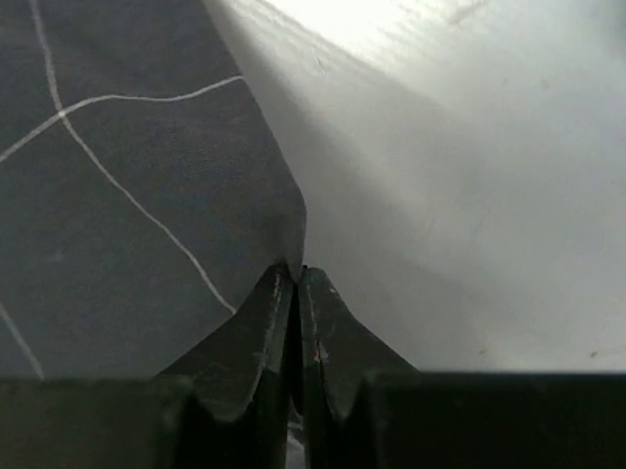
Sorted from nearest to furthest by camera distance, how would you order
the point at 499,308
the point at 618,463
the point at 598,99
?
the point at 618,463 < the point at 598,99 < the point at 499,308

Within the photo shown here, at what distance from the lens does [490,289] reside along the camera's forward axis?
208mm

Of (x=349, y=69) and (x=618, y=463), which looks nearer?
(x=618, y=463)

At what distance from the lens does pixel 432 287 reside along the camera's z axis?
21.1 centimetres

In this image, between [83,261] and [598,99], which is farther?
[83,261]

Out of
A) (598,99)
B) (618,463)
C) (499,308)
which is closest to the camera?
(618,463)

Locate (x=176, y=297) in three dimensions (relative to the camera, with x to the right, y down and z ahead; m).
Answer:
(-0.048, 0.022, 0.219)

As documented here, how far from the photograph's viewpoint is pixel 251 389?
75 mm

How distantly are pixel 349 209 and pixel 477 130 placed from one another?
48mm

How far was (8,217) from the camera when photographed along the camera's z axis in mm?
220

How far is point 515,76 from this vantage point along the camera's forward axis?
19.0 cm

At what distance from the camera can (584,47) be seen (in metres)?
0.18

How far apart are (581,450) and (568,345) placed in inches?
7.57

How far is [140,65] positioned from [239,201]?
5.6cm

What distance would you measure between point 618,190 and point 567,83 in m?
0.04

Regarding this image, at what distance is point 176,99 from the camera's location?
0.661 ft

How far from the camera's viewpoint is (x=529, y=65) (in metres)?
0.19

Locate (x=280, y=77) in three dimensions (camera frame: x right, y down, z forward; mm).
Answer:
(-11, -51, 199)

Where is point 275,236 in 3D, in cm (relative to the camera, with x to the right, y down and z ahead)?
(-1.3, 0.0, 20.8)

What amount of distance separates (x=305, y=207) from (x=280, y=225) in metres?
0.01

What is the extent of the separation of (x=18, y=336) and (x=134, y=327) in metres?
0.05

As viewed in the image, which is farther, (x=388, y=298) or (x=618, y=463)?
(x=388, y=298)

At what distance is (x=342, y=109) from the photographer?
0.653 feet
